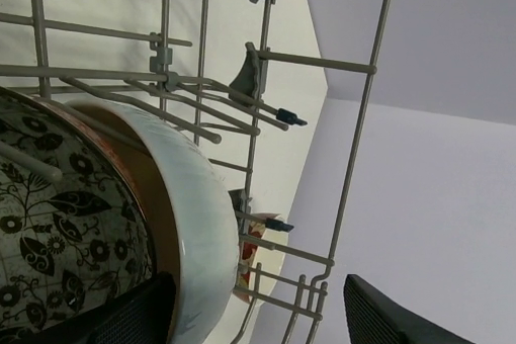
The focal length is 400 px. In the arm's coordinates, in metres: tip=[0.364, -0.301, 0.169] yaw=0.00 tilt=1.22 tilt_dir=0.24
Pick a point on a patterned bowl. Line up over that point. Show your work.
Patterned bowl: at (43, 252)
Going straight down, the gripper lands at: (52, 220)
Offset right in the picture ≈ -0.006 m
Offset up in the picture ≈ -0.016 m
Picture right, in the arm's axes = (cos(yaw), sin(yaw)) = (cos(0.00), sin(0.00)) = (1.000, 0.000)
Picture up, in the arm's axes = (-sin(yaw), cos(yaw)) = (0.000, 1.000)
Move = offset right · picture right + offset up · picture up = -0.006 · (1.000, 0.000) + (-0.016) · (0.000, 1.000) = (-0.006, -0.016) m
Goal = tip + move = (0.364, -0.301) + (-0.006, -0.016) = (0.358, -0.317) m
Distance to move = √((-0.006)² + (-0.016)²) = 0.017 m
Lined up already (within 0.02 m)? 0.017 < 0.02, so yes
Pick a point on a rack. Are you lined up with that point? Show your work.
Rack: at (162, 83)
Going straight down, the gripper lands at: (52, 220)
Offset right in the picture ≈ 0.117 m
Offset up in the picture ≈ 0.026 m
Picture right, in the arm's axes = (cos(yaw), sin(yaw)) = (cos(0.00), sin(0.00)) = (1.000, 0.000)
Picture up, in the arm's axes = (-sin(yaw), cos(yaw)) = (0.000, 1.000)
Move = offset right · picture right + offset up · picture up = 0.117 · (1.000, 0.000) + 0.026 · (0.000, 1.000) = (0.117, 0.026) m
Goal = tip + move = (0.364, -0.301) + (0.117, 0.026) = (0.481, -0.275) m
Distance to move = √(0.117² + 0.026²) = 0.120 m
Lined up (within 0.02 m)? 0.120 ≥ 0.02, so no
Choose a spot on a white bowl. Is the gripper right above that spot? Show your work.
White bowl: at (199, 199)
Going straight down, the gripper lands at: (52, 220)
Offset right in the picture ≈ -0.002 m
Offset up in the picture ≈ 0.032 m
Picture right, in the arm's axes = (cos(yaw), sin(yaw)) = (cos(0.00), sin(0.00)) = (1.000, 0.000)
Picture up, in the arm's axes = (-sin(yaw), cos(yaw)) = (0.000, 1.000)
Move = offset right · picture right + offset up · picture up = -0.002 · (1.000, 0.000) + 0.032 · (0.000, 1.000) = (-0.002, 0.032) m
Goal = tip + move = (0.364, -0.301) + (-0.002, 0.032) = (0.362, -0.269) m
Distance to move = √((-0.002)² + 0.032²) = 0.032 m
Lined up (within 0.02 m)? 0.032 ≥ 0.02, so no
